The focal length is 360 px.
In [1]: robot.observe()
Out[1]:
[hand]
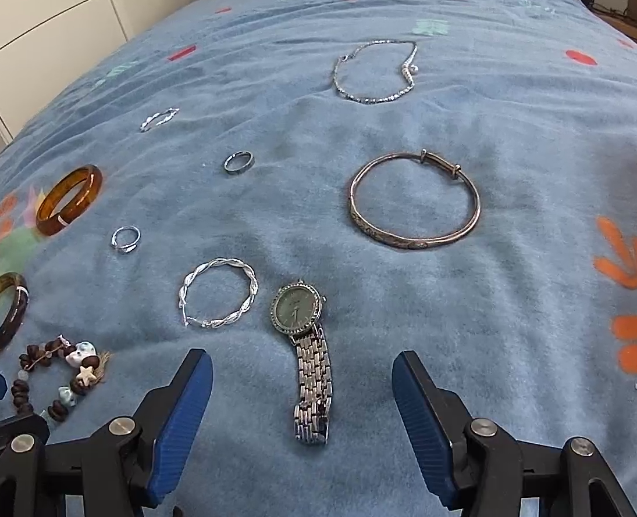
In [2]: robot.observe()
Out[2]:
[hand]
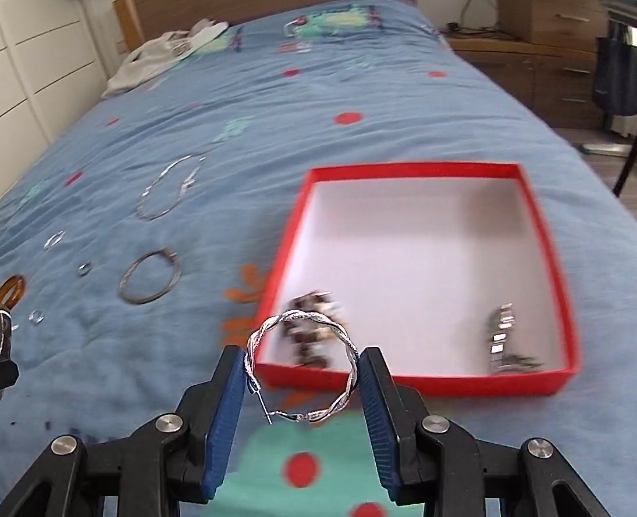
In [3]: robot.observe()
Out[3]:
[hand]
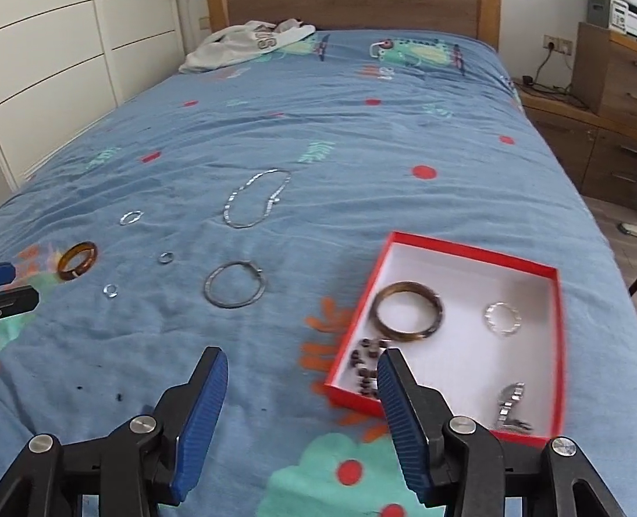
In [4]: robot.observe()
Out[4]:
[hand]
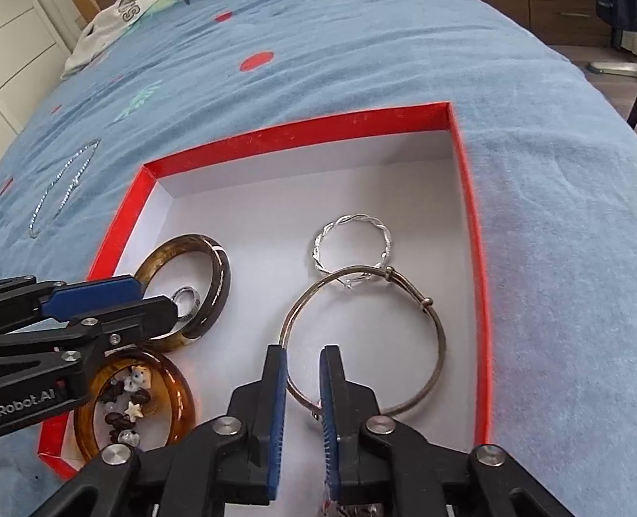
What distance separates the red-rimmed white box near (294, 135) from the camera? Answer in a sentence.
The camera sees the red-rimmed white box near (294, 135) at a depth of 19.1 centimetres.
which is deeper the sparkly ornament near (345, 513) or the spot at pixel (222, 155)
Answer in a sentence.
Given the sparkly ornament near (345, 513) and the spot at pixel (222, 155), the farther one from the lens is the spot at pixel (222, 155).
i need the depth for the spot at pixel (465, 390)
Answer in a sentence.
Looking through the camera, the spot at pixel (465, 390) is about 12.0 centimetres away.
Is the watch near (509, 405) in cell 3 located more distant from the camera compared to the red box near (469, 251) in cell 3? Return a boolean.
False
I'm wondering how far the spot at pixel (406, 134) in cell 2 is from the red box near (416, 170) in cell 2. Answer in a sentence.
The red box near (416, 170) in cell 2 and the spot at pixel (406, 134) in cell 2 are 15.0 centimetres apart.
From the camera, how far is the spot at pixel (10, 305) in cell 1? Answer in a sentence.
The depth of the spot at pixel (10, 305) in cell 1 is 19.4 centimetres.
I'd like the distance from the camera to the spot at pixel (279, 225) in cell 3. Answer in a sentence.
In camera coordinates, the spot at pixel (279, 225) in cell 3 has a depth of 47.8 centimetres.
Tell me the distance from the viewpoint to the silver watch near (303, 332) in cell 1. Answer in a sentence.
Along the camera's viewing axis, the silver watch near (303, 332) in cell 1 is 14.4 centimetres out.
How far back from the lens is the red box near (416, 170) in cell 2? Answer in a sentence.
The distance between the lens and the red box near (416, 170) in cell 2 is 31.8 centimetres.
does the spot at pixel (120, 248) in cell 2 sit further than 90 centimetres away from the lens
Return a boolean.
False
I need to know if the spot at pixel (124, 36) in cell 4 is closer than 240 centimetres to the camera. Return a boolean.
True
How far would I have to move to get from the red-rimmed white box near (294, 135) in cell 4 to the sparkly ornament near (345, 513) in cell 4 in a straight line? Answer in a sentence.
The red-rimmed white box near (294, 135) in cell 4 and the sparkly ornament near (345, 513) in cell 4 are 18.3 centimetres apart.
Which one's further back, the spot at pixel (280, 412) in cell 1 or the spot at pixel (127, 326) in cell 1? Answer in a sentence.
Out of the spot at pixel (280, 412) in cell 1 and the spot at pixel (127, 326) in cell 1, the one further from the camera is the spot at pixel (127, 326) in cell 1.
